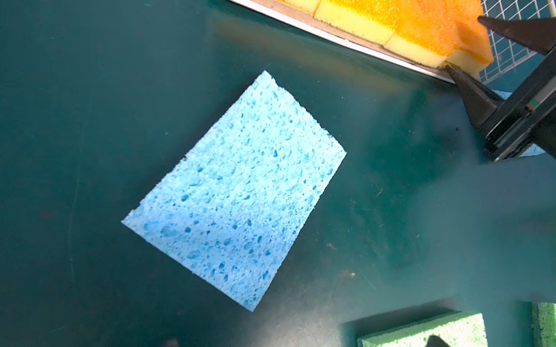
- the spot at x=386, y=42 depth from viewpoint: 21.9 cm.
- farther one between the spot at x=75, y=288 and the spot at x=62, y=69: The spot at x=62, y=69.
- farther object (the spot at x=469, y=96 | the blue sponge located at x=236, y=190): The spot at x=469, y=96.
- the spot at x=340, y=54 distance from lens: 22.3 cm.
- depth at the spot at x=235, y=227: 13.3 cm.
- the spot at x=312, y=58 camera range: 20.9 cm.
